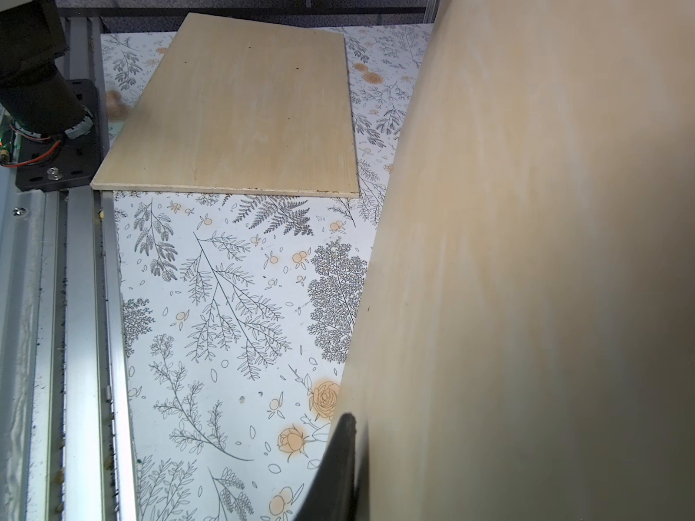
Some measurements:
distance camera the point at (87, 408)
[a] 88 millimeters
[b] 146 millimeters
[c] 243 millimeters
c
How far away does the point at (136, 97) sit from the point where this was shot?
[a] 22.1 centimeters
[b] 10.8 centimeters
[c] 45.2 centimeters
c
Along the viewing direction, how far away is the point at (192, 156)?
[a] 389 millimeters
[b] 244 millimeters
a
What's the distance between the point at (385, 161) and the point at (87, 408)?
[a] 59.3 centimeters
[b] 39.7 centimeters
b
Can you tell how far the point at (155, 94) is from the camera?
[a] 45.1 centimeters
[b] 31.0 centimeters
a
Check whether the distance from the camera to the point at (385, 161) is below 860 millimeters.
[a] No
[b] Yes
b
